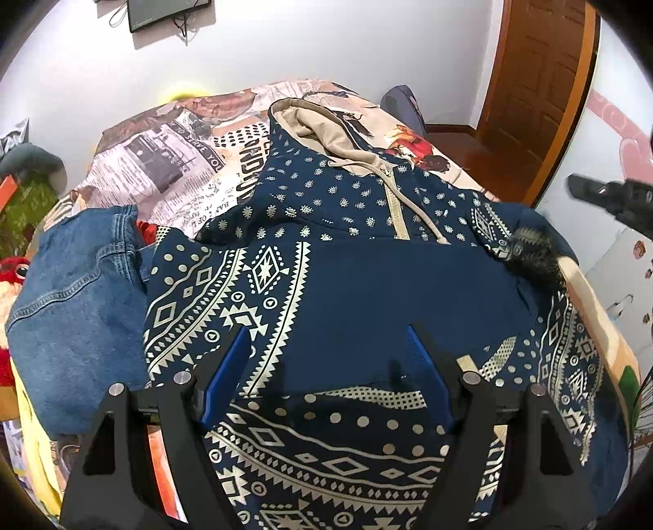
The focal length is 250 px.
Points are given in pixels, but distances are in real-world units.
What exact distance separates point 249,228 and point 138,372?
17.6 cm

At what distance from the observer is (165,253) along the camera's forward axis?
0.19 m

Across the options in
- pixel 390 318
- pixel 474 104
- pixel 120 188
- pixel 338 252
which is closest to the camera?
pixel 390 318

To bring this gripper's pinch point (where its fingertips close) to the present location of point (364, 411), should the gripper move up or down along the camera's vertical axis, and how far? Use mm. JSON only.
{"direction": "down", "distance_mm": 66}

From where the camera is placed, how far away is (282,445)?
5.45 inches

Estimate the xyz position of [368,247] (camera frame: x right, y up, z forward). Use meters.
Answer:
(0.039, 0.015, 0.242)

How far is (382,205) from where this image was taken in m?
0.27

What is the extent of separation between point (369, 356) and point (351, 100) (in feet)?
1.92

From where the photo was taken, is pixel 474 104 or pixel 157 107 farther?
pixel 474 104

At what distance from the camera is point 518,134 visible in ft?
4.06

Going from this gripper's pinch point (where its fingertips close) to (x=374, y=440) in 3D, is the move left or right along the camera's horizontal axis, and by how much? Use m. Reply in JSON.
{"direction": "right", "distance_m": 0.031}

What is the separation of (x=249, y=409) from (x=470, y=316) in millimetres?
210

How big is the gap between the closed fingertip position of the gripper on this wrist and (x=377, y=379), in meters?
0.08

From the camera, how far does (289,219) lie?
24.9 cm

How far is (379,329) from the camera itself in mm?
197

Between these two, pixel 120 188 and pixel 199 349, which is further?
pixel 120 188

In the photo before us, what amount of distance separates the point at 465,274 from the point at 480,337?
76 mm

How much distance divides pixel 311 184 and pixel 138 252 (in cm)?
20.7

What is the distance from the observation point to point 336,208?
0.873 ft

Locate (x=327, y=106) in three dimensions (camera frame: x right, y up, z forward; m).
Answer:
(-0.001, 0.334, 0.458)

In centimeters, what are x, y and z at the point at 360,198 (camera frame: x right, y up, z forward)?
(3.7, 7.4, 27.8)

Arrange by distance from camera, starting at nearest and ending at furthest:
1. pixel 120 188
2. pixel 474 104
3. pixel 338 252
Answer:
pixel 338 252, pixel 120 188, pixel 474 104

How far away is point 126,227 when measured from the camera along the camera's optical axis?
0.20m

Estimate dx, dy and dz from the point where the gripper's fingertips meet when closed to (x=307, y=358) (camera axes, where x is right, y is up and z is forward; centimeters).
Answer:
(-1.5, -3.6, 4.4)

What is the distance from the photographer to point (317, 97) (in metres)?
0.48

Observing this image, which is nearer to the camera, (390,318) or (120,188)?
(390,318)

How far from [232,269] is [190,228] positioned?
0.452ft
